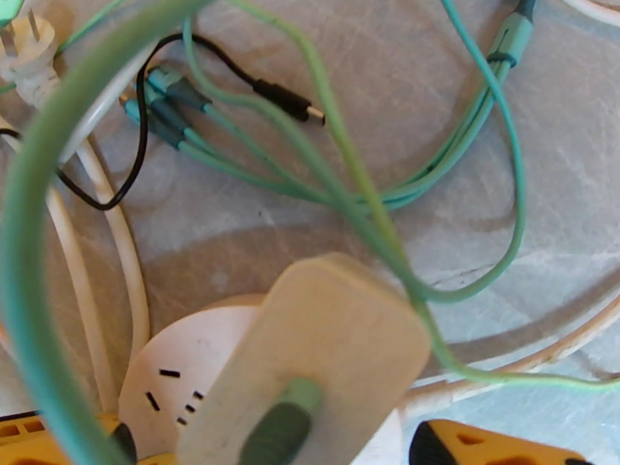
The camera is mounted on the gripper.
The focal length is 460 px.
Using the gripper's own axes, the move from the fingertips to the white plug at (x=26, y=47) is 10 cm to the left, 7 cm up and 12 cm forward.
